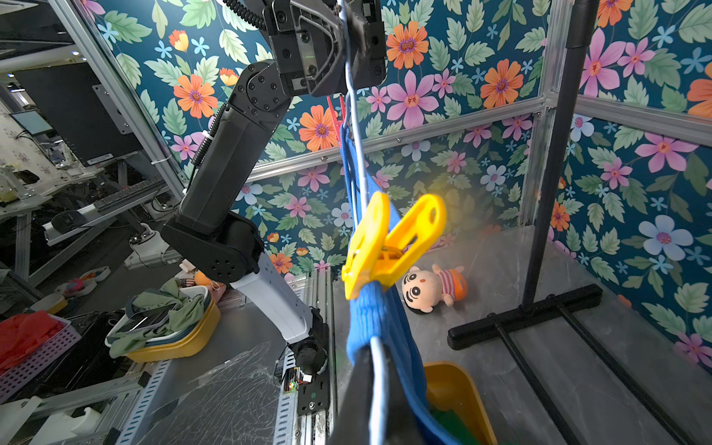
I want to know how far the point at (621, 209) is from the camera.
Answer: About 22.6 in.
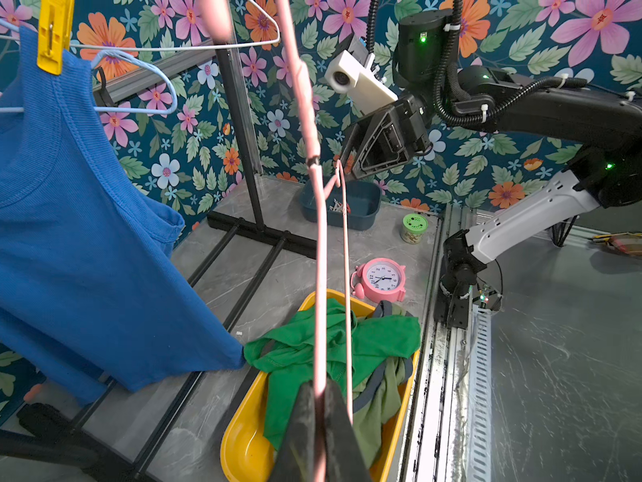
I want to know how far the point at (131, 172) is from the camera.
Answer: About 26.3 in.
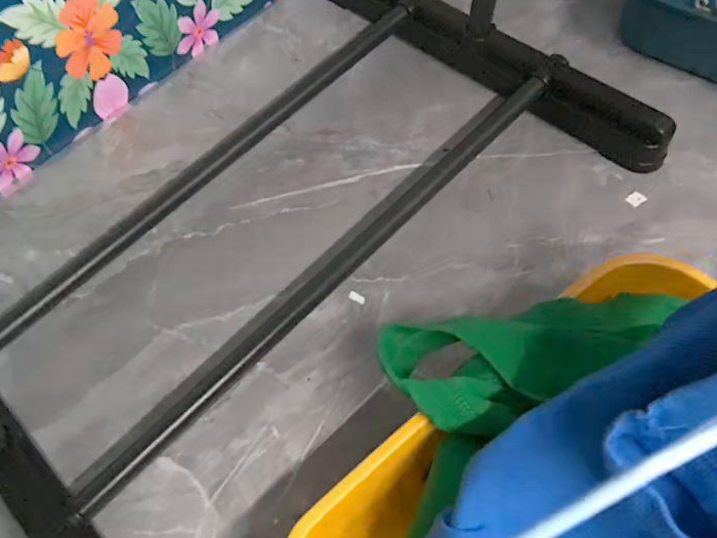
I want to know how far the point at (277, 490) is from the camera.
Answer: About 18.7 in.
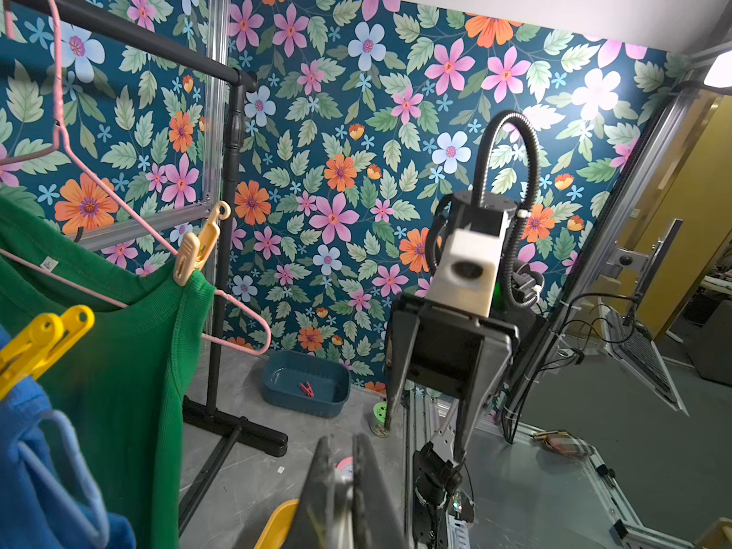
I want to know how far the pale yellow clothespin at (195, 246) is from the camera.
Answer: About 9.0 in.
